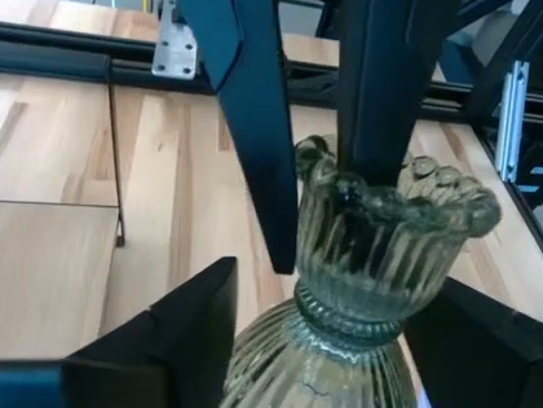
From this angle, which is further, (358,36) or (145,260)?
(145,260)

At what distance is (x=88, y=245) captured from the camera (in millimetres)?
338

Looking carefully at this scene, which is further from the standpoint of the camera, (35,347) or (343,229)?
(35,347)

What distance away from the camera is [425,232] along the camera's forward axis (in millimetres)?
70

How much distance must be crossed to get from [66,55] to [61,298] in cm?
37.7

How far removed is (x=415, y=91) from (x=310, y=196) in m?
0.03

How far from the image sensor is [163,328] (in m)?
0.07

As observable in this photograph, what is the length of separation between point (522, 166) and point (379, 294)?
0.75 meters

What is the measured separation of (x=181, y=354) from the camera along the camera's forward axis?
2.53 inches

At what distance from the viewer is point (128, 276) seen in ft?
1.24

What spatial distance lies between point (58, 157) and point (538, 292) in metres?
0.54

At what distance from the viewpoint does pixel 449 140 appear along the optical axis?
1.999ft

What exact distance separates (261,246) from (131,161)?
0.594 ft

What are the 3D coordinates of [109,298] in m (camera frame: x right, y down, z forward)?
(-0.139, 0.081, 0.362)

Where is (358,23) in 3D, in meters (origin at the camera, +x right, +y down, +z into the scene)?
(0.014, -0.029, 0.068)

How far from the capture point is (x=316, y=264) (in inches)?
3.23

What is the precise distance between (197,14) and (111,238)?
0.31 metres

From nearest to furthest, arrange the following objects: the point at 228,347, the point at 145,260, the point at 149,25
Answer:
the point at 228,347 < the point at 145,260 < the point at 149,25

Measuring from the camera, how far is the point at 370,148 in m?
0.08

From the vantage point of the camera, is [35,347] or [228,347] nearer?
[228,347]

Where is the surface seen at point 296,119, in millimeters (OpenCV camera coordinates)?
(34, -113, 562)

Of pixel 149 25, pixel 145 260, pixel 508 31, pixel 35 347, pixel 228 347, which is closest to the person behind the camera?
pixel 228 347

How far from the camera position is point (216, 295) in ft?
0.27
